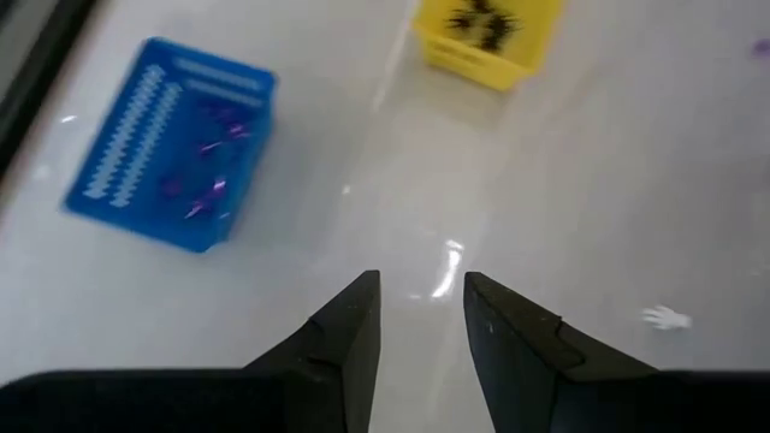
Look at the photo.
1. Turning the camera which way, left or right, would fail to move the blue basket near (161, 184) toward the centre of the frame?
right
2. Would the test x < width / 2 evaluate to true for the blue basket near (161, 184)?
yes
